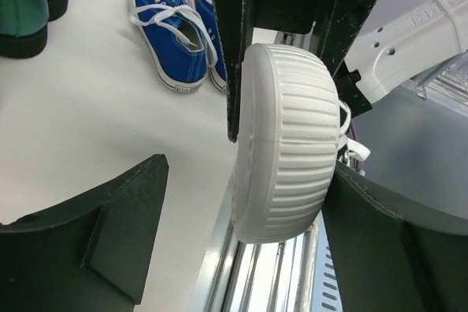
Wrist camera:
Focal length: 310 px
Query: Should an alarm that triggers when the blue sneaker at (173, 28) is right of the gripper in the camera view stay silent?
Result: yes
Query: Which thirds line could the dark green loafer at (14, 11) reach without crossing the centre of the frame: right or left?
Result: left
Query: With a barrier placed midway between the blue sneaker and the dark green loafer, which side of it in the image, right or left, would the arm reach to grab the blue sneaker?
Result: right
